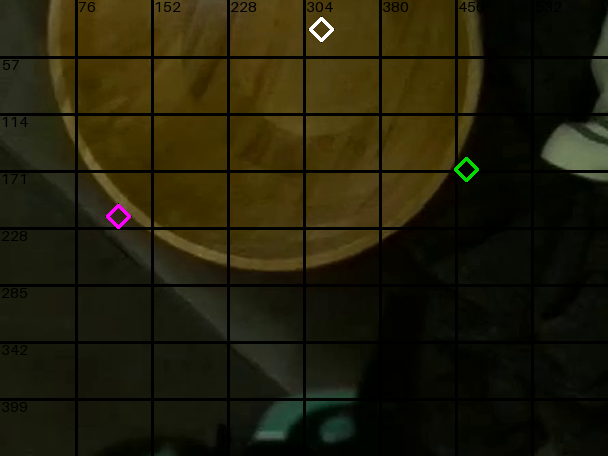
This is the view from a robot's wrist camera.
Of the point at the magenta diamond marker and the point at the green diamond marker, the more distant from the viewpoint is the point at the magenta diamond marker.
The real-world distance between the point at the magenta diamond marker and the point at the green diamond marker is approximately 29.1cm.
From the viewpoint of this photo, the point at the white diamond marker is 76.2cm away.
